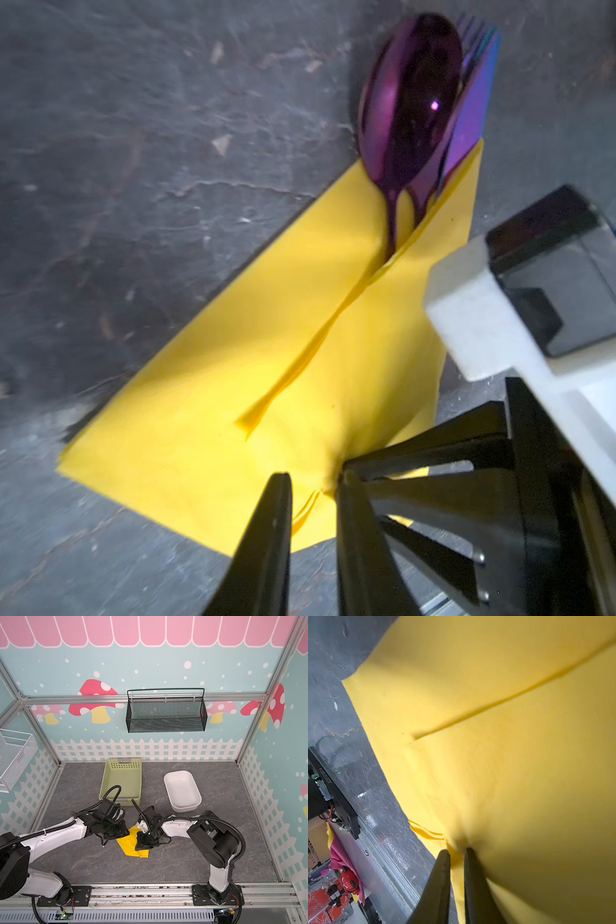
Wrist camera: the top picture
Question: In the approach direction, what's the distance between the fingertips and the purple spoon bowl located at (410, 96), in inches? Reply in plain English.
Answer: Looking down the gripper's axis, the fingertips are behind the purple spoon bowl located at (410, 96) by 3.0 in.

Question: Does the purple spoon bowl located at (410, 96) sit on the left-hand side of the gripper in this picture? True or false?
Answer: false

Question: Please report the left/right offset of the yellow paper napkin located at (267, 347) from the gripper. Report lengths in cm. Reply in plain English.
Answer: The horizontal offset in the image from the tool tip to the yellow paper napkin located at (267, 347) is 1.6 cm to the left.

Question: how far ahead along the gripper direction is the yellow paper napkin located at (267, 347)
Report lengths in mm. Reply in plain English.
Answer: Counting only the direction the gripper points, the yellow paper napkin located at (267, 347) is ahead of the jaw tips by 51 mm.

